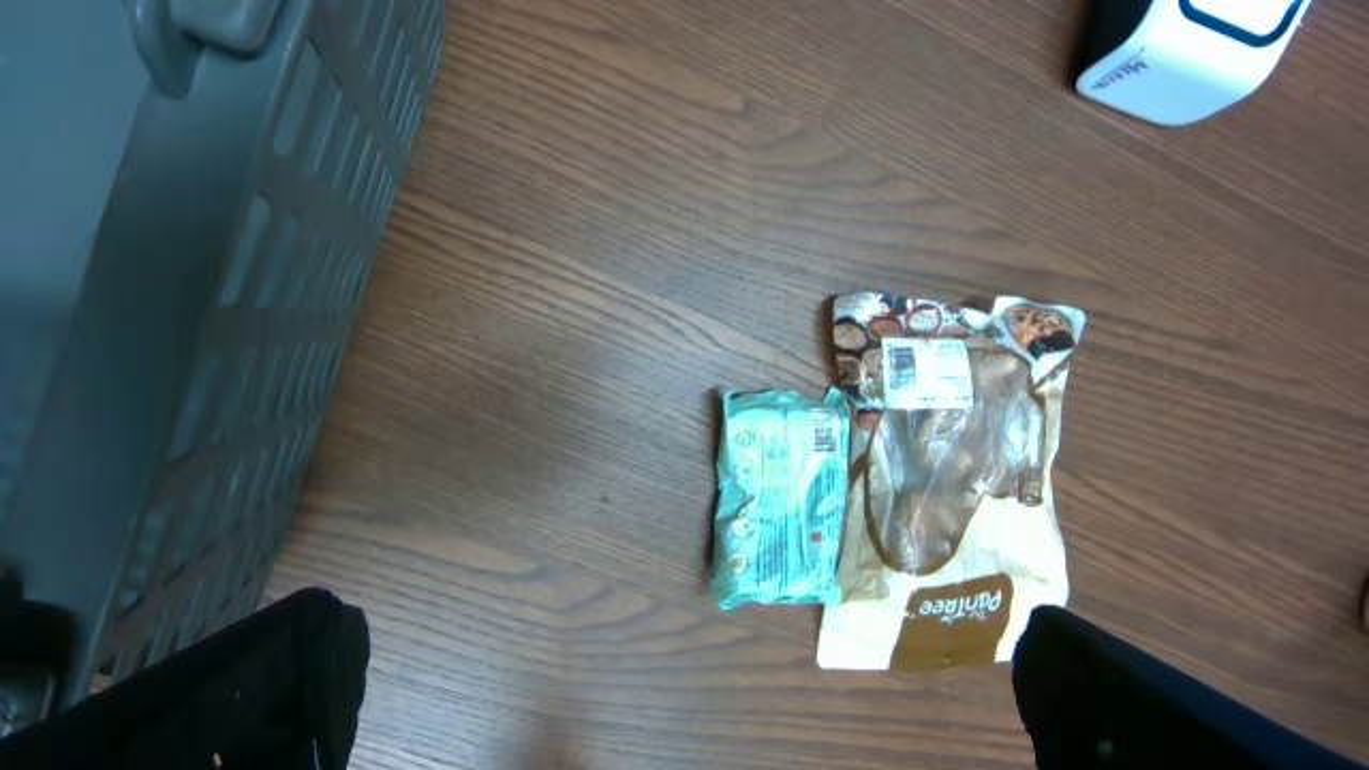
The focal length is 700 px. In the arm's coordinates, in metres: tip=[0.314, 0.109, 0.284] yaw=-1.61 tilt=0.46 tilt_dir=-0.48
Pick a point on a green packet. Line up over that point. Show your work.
Green packet: at (786, 430)
Spot straight below the gripper: (571, 426)
Error right in the image: about 0.114 m
Error up in the image: about -0.002 m
Image right, in the arm's axes = (cos(yaw), sin(yaw)) = (cos(-1.61), sin(-1.61)) = (-0.039, -0.999)
Image up, in the arm's axes = (-sin(yaw), cos(yaw)) = (0.999, -0.039)
Move = error right * image right + error up * image up = 0.114 * (-0.039, -0.999) + (-0.002) * (0.999, -0.039) = (-0.006, -0.114) m
Goal = tip + move = (0.314, 0.109) + (-0.006, -0.114) = (0.308, -0.005) m
Distance to move = sqrt((-0.006)^2 + (-0.114)^2) = 0.114 m
Already lined up (within 0.02 m)? 0.114 >= 0.02, so no
